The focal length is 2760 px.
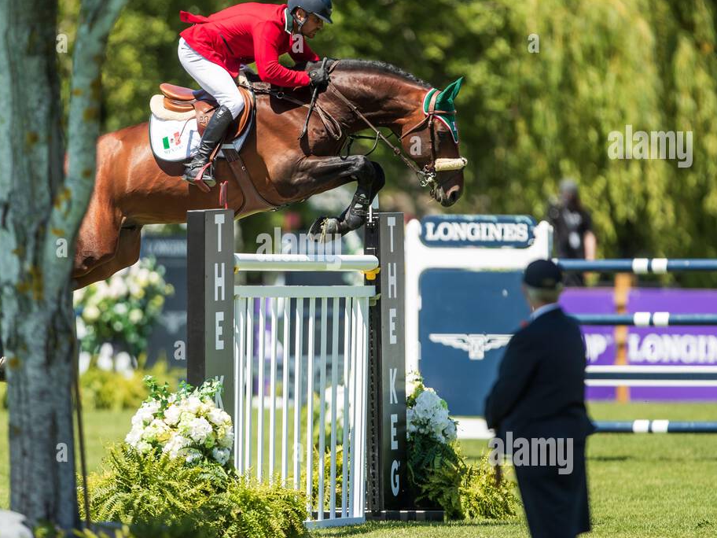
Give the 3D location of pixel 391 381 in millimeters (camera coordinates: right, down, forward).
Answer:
(184, 636, 15590)

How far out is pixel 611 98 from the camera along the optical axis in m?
41.8

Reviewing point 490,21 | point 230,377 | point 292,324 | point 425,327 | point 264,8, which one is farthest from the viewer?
point 490,21

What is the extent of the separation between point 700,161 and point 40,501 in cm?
3206

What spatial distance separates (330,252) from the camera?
91.5ft

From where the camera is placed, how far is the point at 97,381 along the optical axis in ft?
105

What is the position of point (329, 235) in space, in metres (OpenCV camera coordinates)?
(-0.17, -0.20, 16.28)

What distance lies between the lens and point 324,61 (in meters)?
17.3

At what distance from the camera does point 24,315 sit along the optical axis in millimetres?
10529

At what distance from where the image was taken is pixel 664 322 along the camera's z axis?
21.0 metres

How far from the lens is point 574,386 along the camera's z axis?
10.1 meters

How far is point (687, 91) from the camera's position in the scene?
41.3 m

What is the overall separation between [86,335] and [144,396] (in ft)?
5.95

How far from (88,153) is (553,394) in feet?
6.56

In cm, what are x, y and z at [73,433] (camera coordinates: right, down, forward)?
(-111, 64, 1078)

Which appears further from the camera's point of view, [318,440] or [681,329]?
[681,329]

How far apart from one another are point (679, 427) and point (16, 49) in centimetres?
1087

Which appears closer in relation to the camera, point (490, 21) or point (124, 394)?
point (124, 394)

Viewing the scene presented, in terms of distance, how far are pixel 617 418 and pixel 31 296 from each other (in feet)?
58.7

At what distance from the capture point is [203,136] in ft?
55.1

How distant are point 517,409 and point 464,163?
7177 millimetres

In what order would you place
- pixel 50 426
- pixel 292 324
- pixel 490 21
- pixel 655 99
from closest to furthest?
pixel 50 426
pixel 292 324
pixel 655 99
pixel 490 21

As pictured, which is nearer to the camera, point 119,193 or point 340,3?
point 119,193
